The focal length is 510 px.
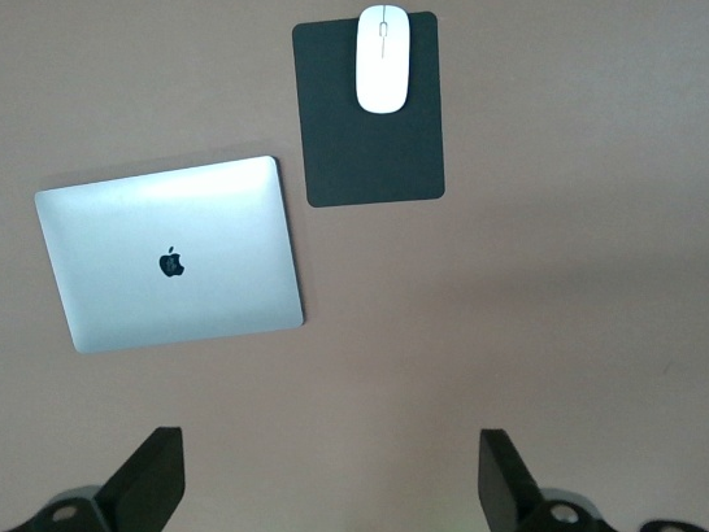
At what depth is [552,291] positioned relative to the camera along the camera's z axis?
24.21 inches

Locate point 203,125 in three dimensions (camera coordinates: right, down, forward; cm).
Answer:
(-17.9, -16.7, 59.8)

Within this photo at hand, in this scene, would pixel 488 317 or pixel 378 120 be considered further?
pixel 488 317

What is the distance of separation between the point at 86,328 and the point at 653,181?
726 millimetres

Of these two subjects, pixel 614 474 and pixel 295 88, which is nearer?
pixel 295 88

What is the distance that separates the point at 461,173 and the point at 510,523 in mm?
513

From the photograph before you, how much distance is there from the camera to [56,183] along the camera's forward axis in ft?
2.039

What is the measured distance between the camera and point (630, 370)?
63.0 centimetres

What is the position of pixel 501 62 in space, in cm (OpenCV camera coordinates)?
(16.7, -23.1, 56.6)

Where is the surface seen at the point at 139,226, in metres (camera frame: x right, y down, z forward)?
(-0.264, -0.049, 0.621)

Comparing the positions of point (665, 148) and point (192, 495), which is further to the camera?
point (192, 495)

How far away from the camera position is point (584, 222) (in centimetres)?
59.6

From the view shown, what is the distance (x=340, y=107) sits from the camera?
585 mm

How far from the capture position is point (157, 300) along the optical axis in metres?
0.639

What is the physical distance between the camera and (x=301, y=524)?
2.293 feet

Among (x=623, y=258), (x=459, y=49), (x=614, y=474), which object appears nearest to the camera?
(x=459, y=49)

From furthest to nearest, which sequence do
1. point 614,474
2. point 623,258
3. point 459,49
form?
point 614,474 → point 623,258 → point 459,49

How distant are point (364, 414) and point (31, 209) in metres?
0.495

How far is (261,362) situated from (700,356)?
55.7 centimetres

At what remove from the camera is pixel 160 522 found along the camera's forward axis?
0.436 ft

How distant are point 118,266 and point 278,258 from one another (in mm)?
203

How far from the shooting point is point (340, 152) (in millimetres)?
595

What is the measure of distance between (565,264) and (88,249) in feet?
1.934
